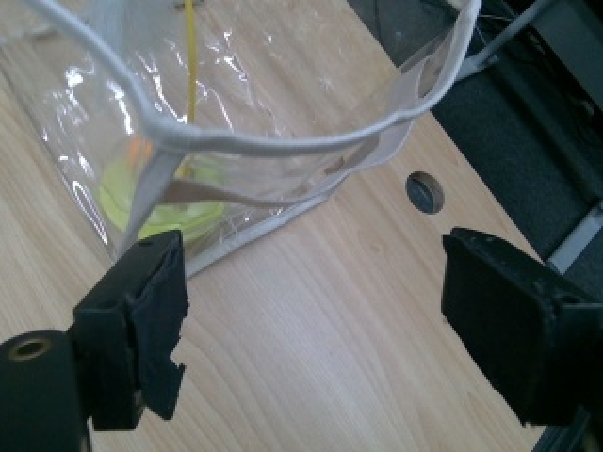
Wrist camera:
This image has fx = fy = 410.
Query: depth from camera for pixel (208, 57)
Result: It's about 387 mm away.
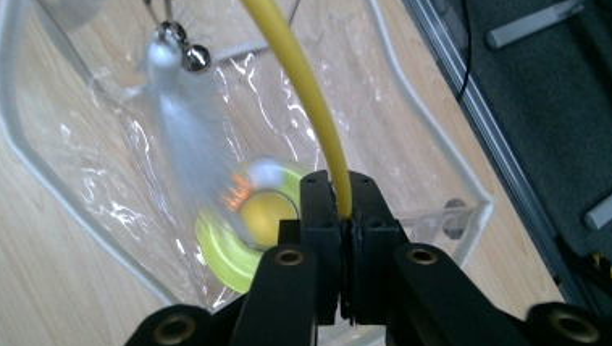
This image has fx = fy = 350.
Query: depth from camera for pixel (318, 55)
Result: It's about 419 mm away.
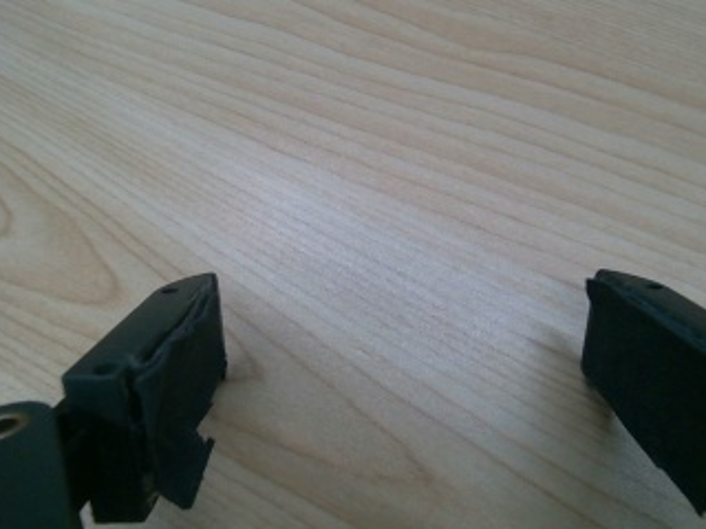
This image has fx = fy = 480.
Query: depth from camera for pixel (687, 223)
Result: It's about 120 mm away.
